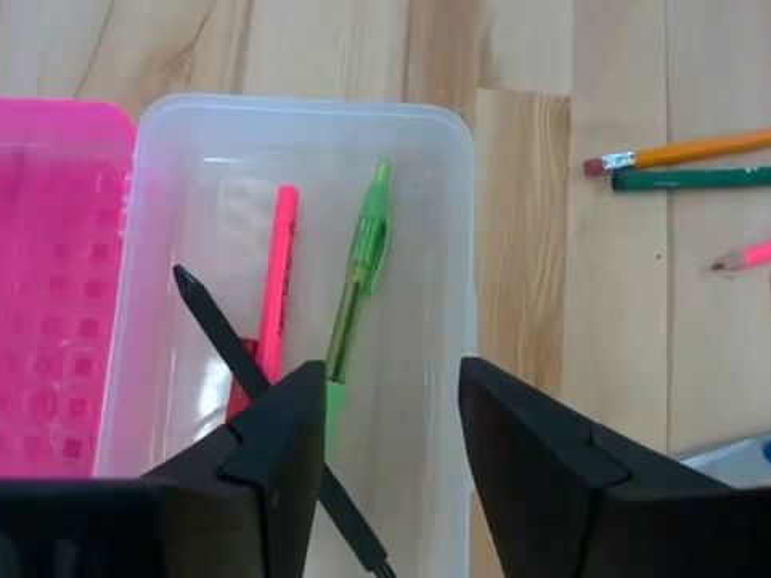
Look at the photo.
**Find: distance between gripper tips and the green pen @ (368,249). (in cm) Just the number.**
11.7

